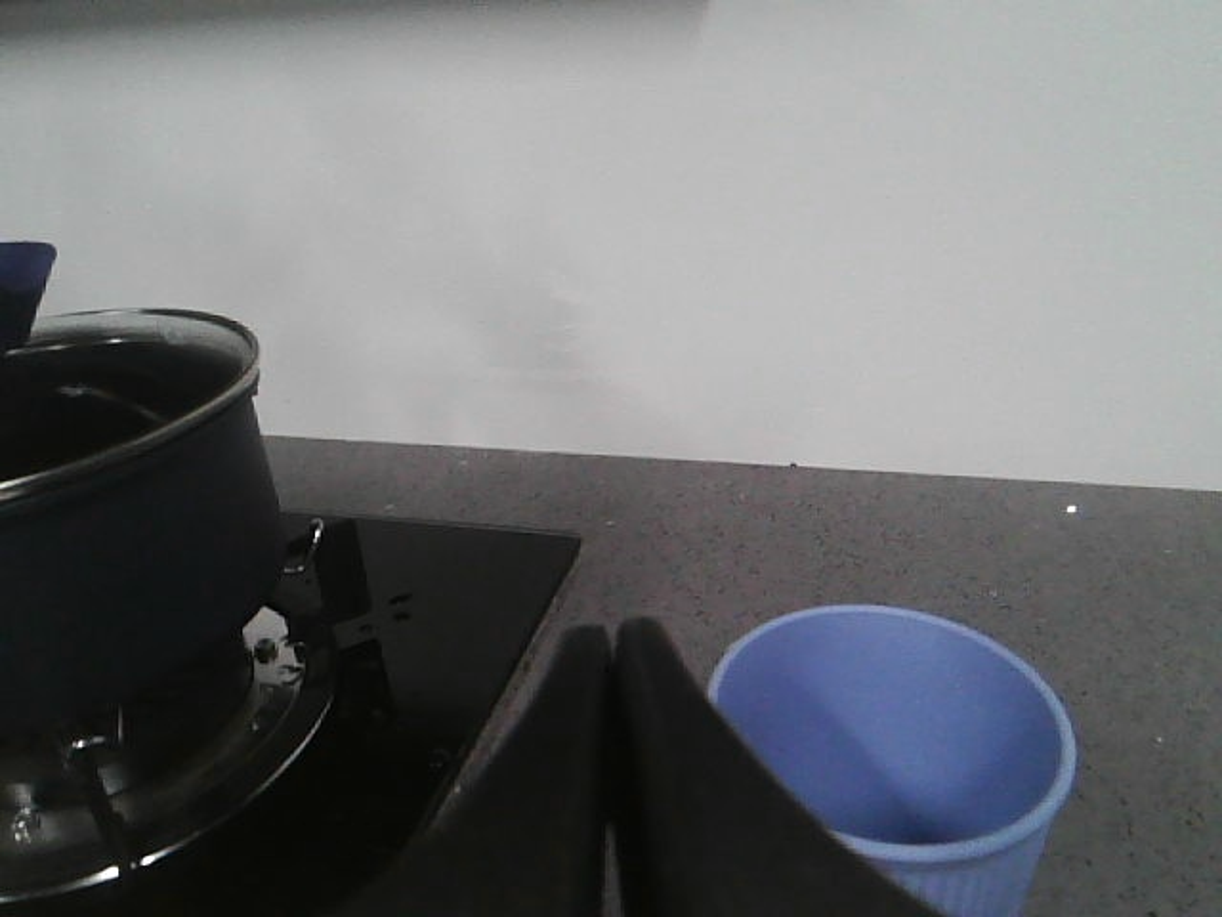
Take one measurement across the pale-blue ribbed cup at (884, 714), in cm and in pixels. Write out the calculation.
Real size ≈ 8.3 cm
Endpoints: (763, 624), (1047, 837)
Size in pixels = √((1047 − 763)² + (837 − 624)²) = 355 px
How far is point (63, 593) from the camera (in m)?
0.279
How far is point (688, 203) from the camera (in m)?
0.509
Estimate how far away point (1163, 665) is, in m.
0.384
